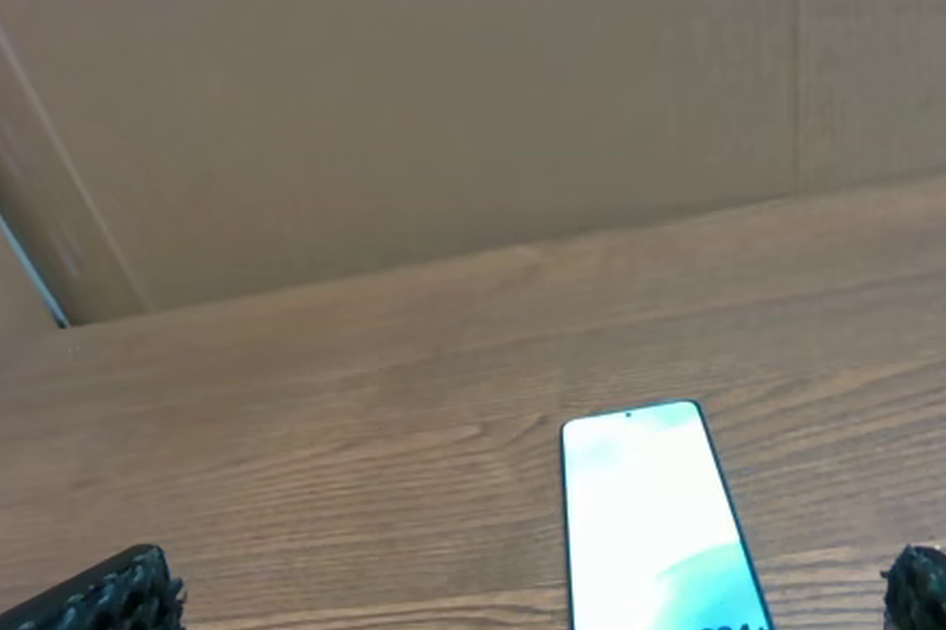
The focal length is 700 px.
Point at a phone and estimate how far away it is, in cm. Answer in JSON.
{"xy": [671, 626], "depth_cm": 25.6}
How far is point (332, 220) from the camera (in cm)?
64.1
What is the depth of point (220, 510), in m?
0.391
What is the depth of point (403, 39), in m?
0.553
